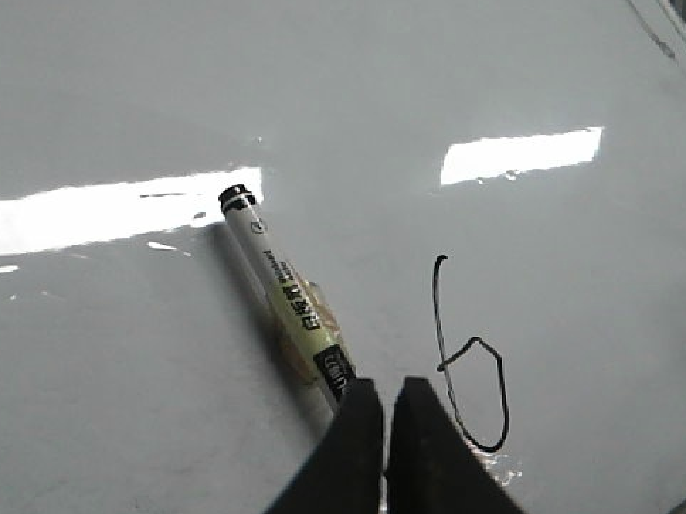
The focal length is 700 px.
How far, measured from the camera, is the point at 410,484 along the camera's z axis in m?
0.088

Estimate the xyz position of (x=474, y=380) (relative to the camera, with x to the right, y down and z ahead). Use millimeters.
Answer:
(61, 58, 327)

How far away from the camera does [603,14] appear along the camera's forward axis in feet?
1.892

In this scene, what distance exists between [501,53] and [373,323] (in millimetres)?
247

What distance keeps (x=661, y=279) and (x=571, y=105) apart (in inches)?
5.37

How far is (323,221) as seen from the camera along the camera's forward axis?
33.3 cm

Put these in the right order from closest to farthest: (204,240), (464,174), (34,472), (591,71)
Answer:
(34,472)
(204,240)
(464,174)
(591,71)

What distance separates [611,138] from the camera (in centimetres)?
48.4

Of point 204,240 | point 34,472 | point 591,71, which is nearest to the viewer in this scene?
point 34,472

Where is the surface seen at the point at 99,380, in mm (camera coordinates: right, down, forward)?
(-85, 43, 254)

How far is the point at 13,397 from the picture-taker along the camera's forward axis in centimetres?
23.7

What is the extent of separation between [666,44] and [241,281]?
50.1 cm

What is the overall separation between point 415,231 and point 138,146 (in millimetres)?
139

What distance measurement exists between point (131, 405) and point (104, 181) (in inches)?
3.69

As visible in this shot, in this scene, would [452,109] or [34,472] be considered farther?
[452,109]

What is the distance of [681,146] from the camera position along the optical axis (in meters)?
0.534

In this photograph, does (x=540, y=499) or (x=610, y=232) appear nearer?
(x=540, y=499)

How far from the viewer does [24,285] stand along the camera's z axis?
0.258 m

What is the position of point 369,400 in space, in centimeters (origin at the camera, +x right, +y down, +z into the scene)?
(0.4, 2.1, 10.3)

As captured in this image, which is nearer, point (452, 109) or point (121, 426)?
point (121, 426)

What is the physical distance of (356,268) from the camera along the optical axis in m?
0.329

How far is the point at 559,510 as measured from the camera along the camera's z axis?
0.312 metres

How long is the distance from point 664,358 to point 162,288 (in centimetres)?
28.4
